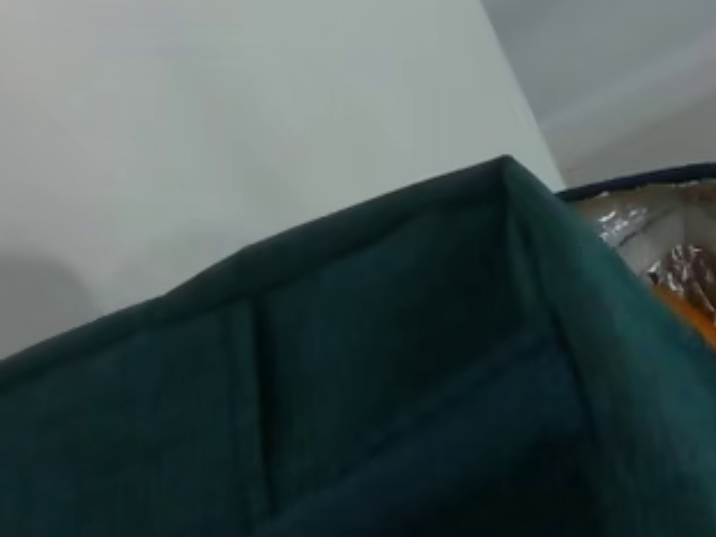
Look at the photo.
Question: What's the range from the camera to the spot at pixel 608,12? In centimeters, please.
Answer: Around 103.5 centimeters

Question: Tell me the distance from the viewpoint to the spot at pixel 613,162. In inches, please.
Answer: Around 57.1 inches

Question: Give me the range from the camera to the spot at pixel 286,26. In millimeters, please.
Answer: Around 573 millimeters

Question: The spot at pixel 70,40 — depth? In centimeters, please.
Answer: Around 43.2 centimeters

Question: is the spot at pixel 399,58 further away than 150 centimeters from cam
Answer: No

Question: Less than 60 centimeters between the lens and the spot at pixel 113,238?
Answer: Yes

